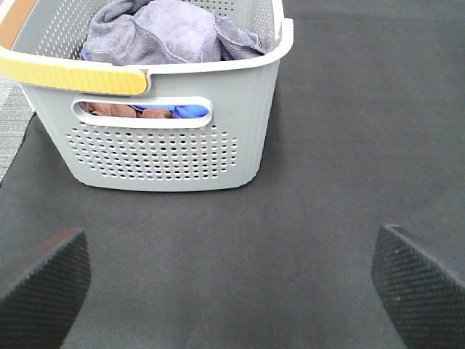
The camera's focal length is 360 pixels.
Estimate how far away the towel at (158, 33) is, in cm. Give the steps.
Actual span ≈ 23.8 cm
Edges: (87, 33), (253, 33)
Apparent span = 253 - 87 = 166 px
Depth = focal length * actual span / apparent span = 360 * 23.8 / 166 = 51.6 cm
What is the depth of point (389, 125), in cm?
51.5
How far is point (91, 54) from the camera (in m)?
0.448
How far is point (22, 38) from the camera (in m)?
0.343
